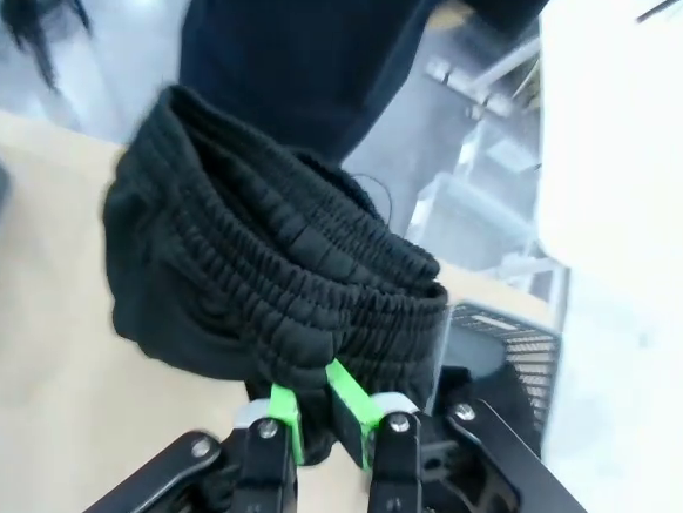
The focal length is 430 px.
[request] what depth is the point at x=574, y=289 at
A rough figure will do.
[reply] Approximately 184 centimetres
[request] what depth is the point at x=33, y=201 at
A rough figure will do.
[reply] Approximately 47 centimetres
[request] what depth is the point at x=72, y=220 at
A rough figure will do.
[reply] Approximately 48 centimetres
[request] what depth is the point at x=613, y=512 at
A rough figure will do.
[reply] Approximately 113 centimetres
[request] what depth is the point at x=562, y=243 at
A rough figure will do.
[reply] Approximately 79 centimetres
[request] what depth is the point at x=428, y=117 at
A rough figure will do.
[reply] Approximately 183 centimetres
